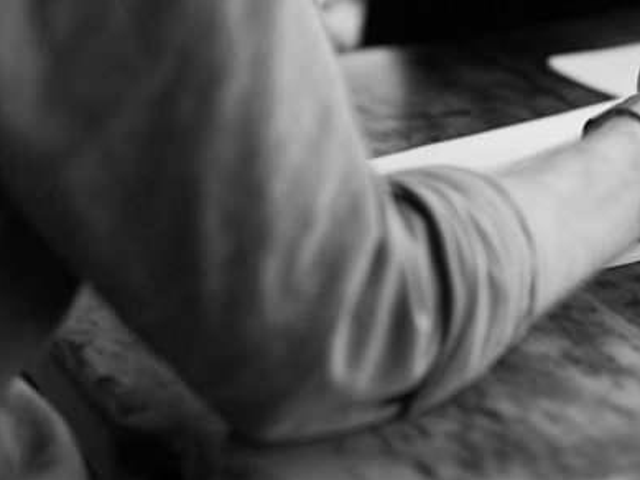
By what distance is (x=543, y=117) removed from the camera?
133 centimetres

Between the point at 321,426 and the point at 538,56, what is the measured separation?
756 millimetres

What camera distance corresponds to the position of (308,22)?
75 centimetres

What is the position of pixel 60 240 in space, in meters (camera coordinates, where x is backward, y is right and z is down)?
(-0.76, -0.12, 0.00)

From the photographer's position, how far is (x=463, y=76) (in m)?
1.48

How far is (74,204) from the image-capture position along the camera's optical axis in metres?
0.74

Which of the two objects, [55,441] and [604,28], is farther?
[604,28]

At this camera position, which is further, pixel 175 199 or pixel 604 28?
pixel 604 28

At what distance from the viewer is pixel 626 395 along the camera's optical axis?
2.88 ft

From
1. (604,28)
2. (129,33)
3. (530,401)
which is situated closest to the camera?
(129,33)

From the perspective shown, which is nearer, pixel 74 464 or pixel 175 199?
pixel 175 199

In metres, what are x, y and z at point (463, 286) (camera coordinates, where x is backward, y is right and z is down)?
(-0.83, 0.07, 0.02)

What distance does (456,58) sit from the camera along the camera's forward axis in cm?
155

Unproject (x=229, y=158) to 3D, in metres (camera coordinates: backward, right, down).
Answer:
(-0.73, -0.04, -0.04)

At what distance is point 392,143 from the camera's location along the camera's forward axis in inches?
51.1

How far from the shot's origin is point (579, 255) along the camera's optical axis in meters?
0.90

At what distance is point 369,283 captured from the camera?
79 cm

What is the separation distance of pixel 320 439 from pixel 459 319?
0.09 metres

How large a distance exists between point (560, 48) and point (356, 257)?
82 centimetres

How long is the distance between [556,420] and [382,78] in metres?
0.69

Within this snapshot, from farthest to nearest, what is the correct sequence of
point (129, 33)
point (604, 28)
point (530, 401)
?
point (604, 28) → point (530, 401) → point (129, 33)

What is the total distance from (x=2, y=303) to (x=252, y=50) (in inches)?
7.3

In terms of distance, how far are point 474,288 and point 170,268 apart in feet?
0.55
